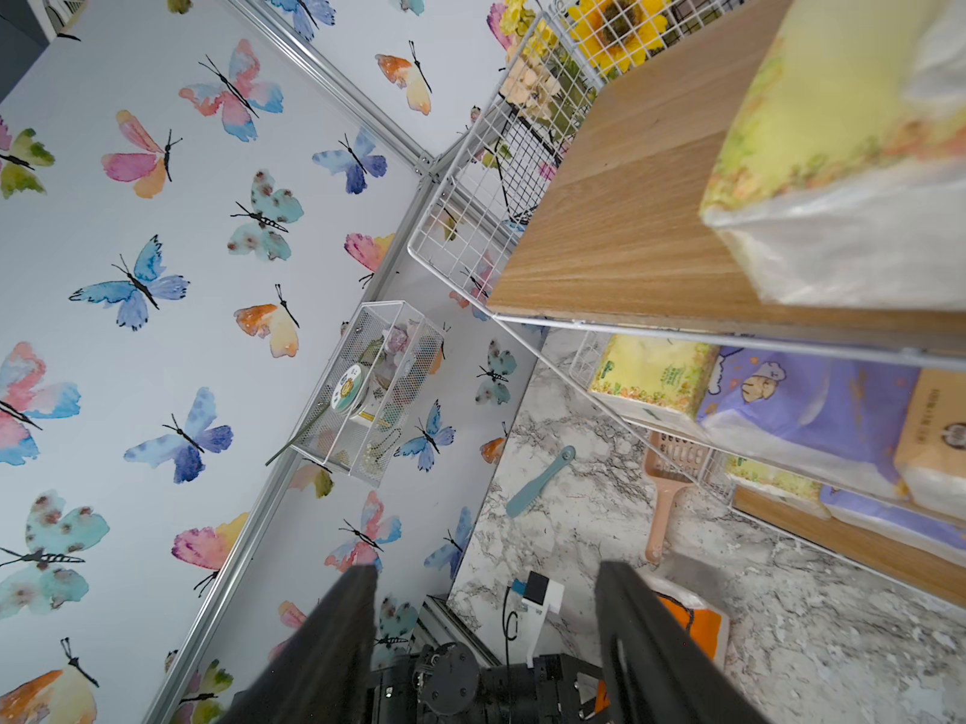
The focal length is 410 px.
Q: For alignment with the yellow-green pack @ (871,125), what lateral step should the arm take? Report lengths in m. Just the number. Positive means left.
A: -0.082
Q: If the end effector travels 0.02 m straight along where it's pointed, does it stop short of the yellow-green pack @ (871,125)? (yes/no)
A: Yes
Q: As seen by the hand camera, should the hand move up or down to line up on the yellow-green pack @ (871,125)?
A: up
